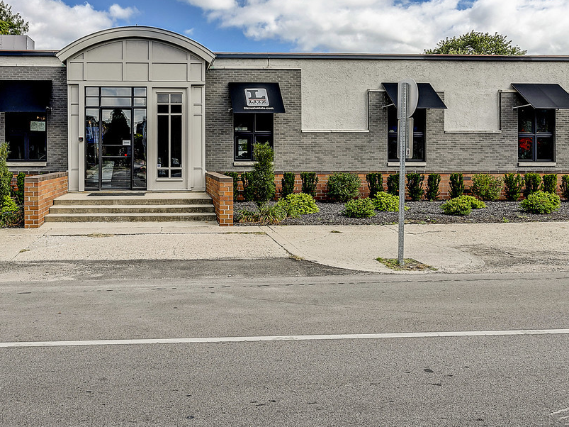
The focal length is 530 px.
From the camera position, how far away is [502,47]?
49123 mm

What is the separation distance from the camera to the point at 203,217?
41.4ft

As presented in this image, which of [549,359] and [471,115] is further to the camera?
[471,115]

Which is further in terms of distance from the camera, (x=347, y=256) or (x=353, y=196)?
(x=353, y=196)

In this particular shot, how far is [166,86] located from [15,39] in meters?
8.11

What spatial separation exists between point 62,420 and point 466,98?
17.1 m

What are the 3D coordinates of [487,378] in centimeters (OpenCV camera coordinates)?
(148, 122, 451)

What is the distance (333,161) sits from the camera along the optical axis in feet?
56.1

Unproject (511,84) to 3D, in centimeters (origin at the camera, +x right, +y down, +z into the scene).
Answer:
(716, -426, 1833)

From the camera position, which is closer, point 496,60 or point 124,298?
point 124,298

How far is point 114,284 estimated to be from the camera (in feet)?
23.2

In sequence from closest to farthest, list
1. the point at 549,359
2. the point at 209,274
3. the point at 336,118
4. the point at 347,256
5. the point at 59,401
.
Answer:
the point at 59,401 → the point at 549,359 → the point at 209,274 → the point at 347,256 → the point at 336,118

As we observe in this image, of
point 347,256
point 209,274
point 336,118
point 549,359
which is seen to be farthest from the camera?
point 336,118

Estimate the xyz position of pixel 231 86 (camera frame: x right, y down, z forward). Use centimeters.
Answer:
(-166, -390, 1599)

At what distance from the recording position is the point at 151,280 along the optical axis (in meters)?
7.34

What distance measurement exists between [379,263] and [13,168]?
1125cm

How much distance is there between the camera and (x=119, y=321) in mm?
5422

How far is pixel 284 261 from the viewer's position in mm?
8927

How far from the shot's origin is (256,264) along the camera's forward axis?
28.4ft

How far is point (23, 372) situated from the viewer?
159 inches

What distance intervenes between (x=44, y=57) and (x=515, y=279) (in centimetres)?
1349

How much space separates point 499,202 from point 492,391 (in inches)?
552

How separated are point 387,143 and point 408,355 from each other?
43.5 ft
